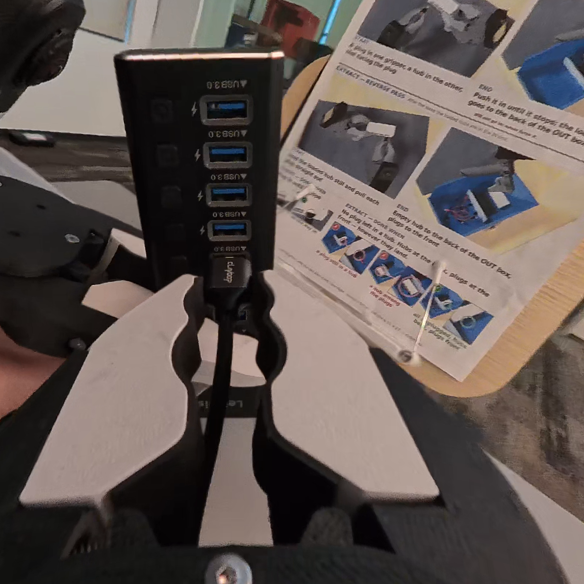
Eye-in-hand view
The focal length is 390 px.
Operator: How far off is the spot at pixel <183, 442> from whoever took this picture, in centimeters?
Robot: 6.9 cm
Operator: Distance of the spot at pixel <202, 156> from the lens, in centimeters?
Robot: 12.8 cm
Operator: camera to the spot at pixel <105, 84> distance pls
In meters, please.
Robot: 2.912 m
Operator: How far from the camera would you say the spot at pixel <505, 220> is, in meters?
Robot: 0.376 m
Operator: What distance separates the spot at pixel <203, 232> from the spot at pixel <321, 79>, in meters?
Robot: 0.355 m
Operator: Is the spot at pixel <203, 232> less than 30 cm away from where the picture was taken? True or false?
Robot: true
